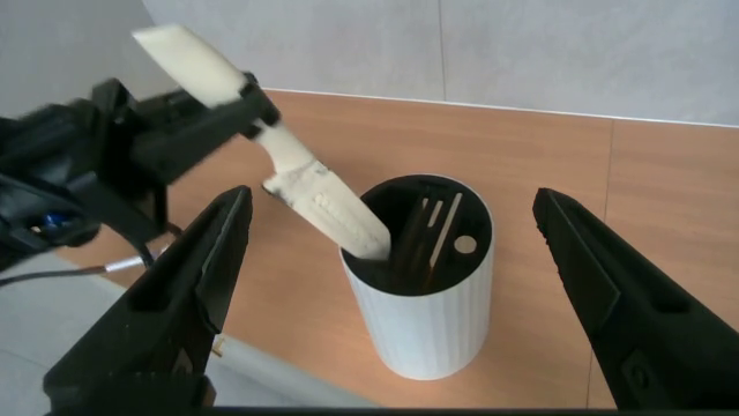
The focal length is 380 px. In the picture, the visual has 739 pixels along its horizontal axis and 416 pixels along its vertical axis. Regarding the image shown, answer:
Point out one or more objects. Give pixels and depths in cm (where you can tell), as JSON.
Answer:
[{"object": "knife", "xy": [314, 193], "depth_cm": 27.1}, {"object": "holder", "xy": [430, 324]}]

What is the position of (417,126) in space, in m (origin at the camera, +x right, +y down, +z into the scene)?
(0.106, -0.171, 0.805)

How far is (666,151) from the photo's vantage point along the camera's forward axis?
0.624 meters

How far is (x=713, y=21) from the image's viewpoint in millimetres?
521

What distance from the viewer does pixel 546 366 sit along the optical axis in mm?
441

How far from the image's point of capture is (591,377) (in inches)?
16.71

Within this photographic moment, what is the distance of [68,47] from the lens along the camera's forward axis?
82.2cm

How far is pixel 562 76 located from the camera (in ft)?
2.169

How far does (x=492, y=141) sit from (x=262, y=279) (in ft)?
1.624

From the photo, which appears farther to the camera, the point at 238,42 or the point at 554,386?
the point at 238,42

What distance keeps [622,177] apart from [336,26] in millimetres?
606

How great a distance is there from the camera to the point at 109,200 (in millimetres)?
199

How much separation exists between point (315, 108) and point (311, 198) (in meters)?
0.701

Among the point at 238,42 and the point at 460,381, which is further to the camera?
the point at 238,42

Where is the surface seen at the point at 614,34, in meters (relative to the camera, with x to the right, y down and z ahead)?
(0.384, -0.268, 0.581)

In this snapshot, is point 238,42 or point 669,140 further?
point 238,42

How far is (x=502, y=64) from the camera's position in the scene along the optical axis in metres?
0.691

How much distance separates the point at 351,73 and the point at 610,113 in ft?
1.718
